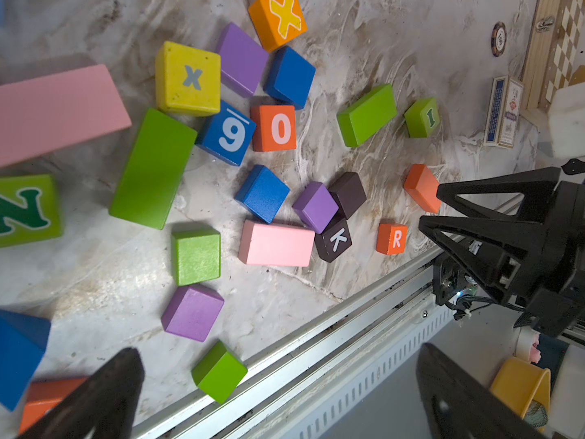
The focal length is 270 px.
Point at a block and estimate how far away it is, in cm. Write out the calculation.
Location: (146, 192)
Endpoints: (135, 222), (172, 118)
Span in pixels = √((172 - 135)² + (222 - 118)²) = 110 px
True span ≈ 5.9 cm
Distance = focal length × true span / span in pixels = 270 × 5.9 / 110 = 14.5 cm
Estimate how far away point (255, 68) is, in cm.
17.9
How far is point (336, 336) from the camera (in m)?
0.291
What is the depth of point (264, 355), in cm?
24.3
